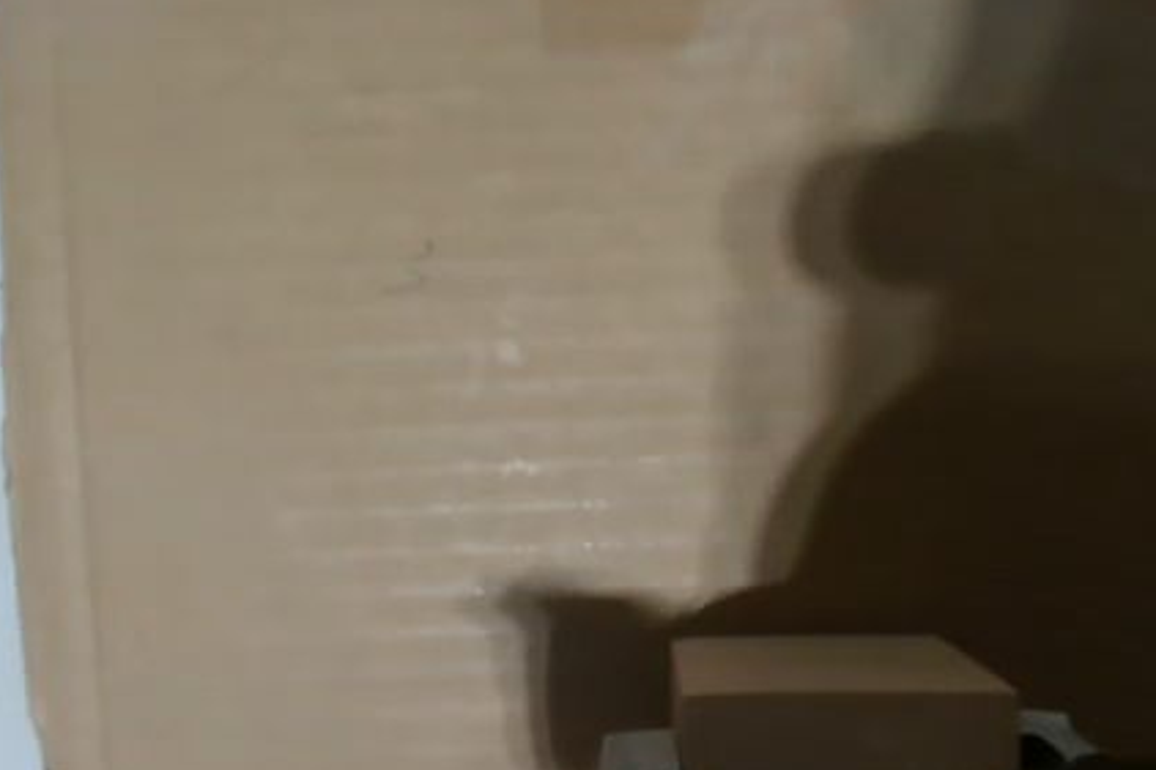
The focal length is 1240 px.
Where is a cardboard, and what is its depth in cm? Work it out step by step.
Location: (834, 727)
Endpoints: (680, 742), (1017, 742)
Apparent size = 1017 − 680 = 337 px
True size ≈ 4.4 cm
Depth = focal length × true size ÷ apparent size = 1240 × 4.4 ÷ 337 = 16.2 cm
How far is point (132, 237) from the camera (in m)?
0.240
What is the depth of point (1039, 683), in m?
0.239
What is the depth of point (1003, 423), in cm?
23.6
